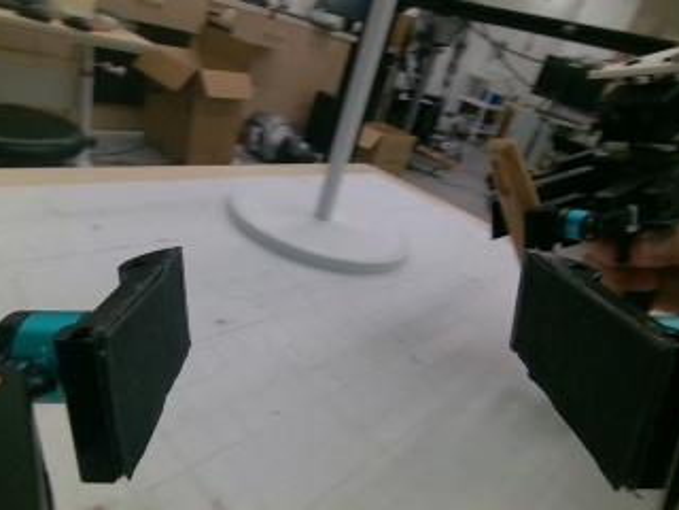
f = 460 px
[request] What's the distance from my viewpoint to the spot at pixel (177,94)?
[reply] Approximately 2.21 m
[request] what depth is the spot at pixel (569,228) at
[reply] Approximately 0.25 m
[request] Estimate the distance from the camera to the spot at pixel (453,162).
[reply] Approximately 4.00 m
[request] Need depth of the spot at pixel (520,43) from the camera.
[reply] Approximately 3.78 m
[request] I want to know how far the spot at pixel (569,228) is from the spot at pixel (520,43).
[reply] Approximately 4.13 m
